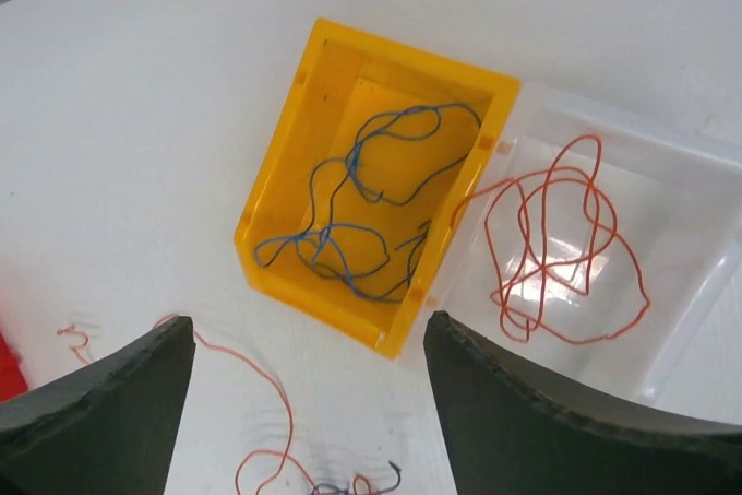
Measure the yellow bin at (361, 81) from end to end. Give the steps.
True span ≈ 17.5 cm
Edge pixels: (304, 312), (419, 51)
Span in pixels = √((419 − 304)² + (312 − 51)²) = 285 px
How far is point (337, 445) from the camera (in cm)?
36.6
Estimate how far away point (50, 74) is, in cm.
43.7
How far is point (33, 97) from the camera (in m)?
0.446
